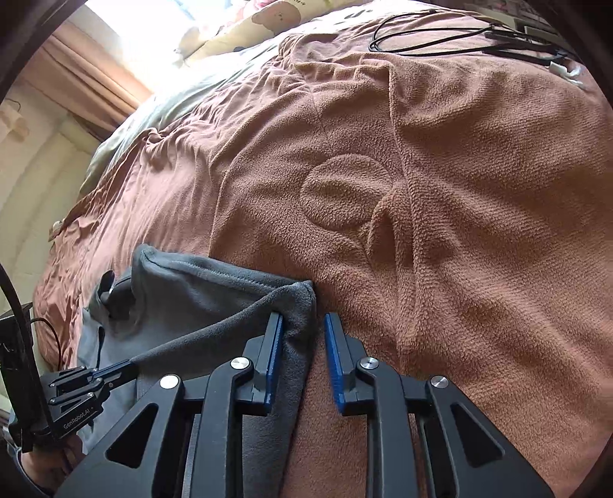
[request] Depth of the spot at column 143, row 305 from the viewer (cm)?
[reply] approximately 21.2 cm
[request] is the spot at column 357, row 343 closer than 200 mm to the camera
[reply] yes
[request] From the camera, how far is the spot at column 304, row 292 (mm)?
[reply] approximately 129 mm
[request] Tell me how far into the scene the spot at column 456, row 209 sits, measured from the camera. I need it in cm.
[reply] approximately 10.7 cm
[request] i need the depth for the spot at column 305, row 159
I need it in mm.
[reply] approximately 162 mm
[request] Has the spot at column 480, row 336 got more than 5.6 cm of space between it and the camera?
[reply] yes
